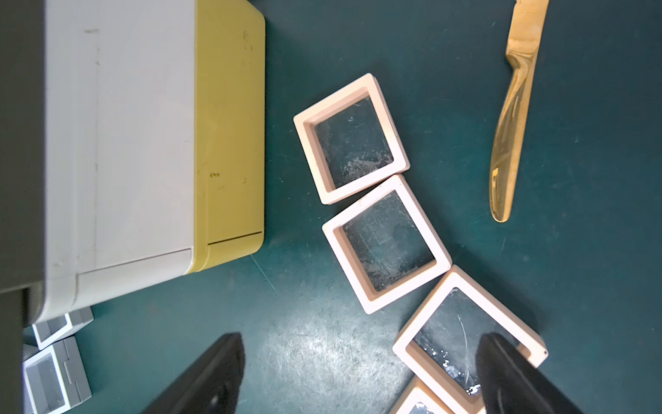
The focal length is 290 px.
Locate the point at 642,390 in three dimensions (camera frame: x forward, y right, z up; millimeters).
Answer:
(165, 188, -103)

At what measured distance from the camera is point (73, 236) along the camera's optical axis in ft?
0.442

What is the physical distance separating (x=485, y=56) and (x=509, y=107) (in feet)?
0.125

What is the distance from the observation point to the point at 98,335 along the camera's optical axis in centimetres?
35.4

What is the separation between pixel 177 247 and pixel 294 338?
127 mm

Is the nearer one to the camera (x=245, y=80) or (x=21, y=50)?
(x=21, y=50)

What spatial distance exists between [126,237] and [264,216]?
11.8 centimetres

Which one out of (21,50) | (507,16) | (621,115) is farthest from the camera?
(507,16)

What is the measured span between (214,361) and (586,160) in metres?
0.222

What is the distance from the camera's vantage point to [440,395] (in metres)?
0.197

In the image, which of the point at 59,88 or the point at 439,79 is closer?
the point at 59,88

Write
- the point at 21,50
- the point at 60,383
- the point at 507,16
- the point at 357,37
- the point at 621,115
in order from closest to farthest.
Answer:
the point at 21,50 → the point at 621,115 → the point at 507,16 → the point at 357,37 → the point at 60,383

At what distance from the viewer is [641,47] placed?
0.156 meters

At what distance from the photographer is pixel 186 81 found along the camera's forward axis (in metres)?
0.178

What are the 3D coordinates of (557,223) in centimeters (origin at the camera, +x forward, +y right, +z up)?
(17.8, 14.8, -0.9)

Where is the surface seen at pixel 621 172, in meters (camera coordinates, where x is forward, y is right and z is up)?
(0.164, 0.179, 0.020)

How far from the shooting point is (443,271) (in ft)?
0.634

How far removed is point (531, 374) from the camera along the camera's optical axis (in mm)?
73

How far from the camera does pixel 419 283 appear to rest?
0.657 ft

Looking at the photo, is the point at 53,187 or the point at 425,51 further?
the point at 425,51

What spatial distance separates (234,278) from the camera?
0.919 feet

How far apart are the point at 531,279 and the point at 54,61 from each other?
0.899 feet

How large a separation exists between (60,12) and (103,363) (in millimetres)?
358
